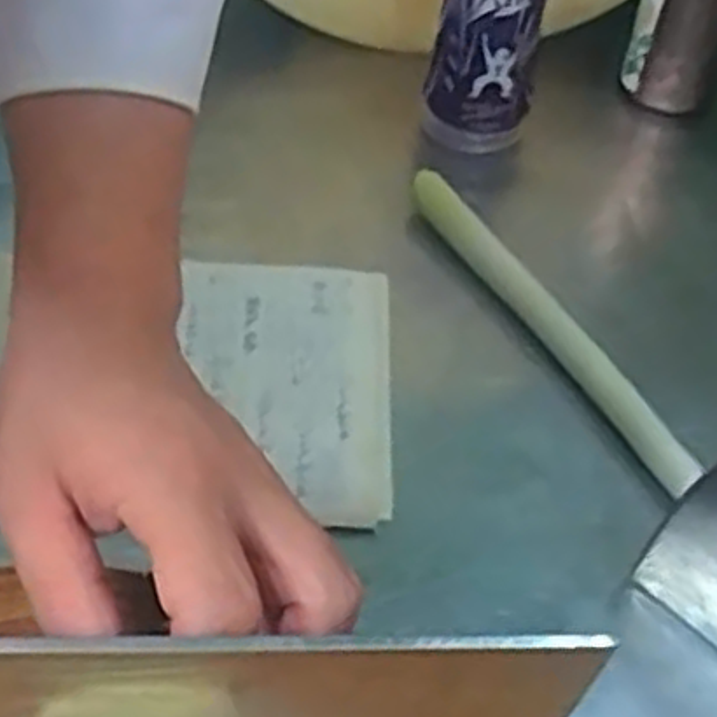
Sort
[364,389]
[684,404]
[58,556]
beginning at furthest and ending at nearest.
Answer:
[684,404] → [364,389] → [58,556]

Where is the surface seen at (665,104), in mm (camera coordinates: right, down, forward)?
(207, -172, 777)

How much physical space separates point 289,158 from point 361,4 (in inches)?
4.91

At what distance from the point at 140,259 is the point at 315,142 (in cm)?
41.4

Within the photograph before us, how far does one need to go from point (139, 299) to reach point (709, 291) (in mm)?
446

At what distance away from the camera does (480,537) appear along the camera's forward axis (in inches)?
22.53

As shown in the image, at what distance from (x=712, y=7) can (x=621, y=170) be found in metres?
0.113

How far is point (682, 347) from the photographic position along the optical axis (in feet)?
2.237

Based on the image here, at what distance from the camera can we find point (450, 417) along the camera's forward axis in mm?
614

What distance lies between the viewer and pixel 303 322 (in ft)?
1.936

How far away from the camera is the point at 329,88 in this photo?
770 millimetres

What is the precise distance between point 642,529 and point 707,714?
9.0 cm

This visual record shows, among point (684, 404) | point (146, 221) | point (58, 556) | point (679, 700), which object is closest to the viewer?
point (58, 556)

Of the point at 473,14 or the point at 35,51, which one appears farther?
the point at 473,14

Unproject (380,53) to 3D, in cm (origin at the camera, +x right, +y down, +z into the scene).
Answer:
(1.4, -21.2, 78.2)

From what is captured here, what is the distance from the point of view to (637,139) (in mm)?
779

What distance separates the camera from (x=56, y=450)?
300 mm

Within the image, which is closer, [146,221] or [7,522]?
[7,522]

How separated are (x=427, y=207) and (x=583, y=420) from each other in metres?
0.168

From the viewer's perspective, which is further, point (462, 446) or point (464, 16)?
point (464, 16)

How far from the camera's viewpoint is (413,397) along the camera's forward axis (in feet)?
2.049

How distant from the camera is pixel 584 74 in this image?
0.811 metres

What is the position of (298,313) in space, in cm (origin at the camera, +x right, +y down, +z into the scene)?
(-3.3, -2.4, 59.3)
